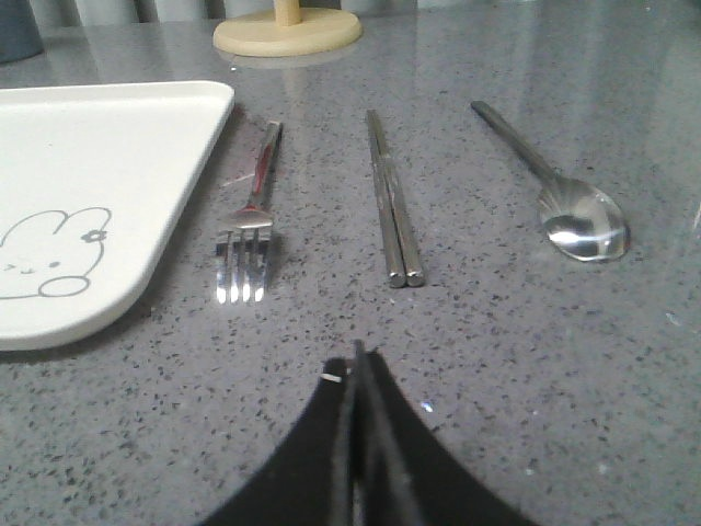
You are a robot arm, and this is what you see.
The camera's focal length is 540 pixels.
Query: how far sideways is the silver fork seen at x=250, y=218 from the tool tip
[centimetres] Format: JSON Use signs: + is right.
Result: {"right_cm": -4.7}
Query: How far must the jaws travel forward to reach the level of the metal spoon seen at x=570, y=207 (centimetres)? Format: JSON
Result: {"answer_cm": 14.5}
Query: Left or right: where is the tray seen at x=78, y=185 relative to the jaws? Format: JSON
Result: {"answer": "left"}
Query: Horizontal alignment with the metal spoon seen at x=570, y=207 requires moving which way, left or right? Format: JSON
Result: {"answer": "right"}
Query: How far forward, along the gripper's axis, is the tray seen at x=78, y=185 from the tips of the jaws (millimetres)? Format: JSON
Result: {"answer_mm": 195}
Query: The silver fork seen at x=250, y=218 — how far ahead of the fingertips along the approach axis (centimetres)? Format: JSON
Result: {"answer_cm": 13.2}
